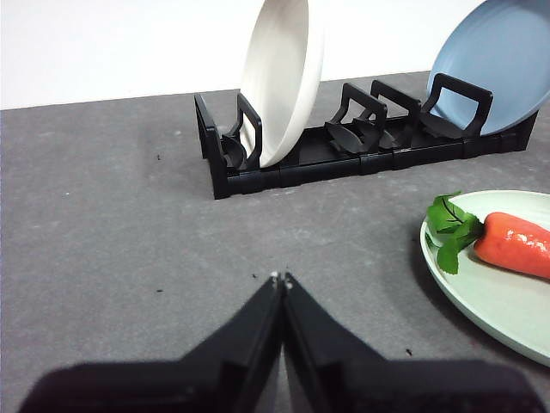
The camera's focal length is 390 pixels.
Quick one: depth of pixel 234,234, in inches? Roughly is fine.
About 14 in
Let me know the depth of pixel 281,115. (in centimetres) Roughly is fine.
About 42 cm
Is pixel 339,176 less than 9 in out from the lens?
Nope
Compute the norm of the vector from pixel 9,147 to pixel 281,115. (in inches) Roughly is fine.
About 15 in
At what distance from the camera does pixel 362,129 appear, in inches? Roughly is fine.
About 21 in
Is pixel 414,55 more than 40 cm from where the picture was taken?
Yep
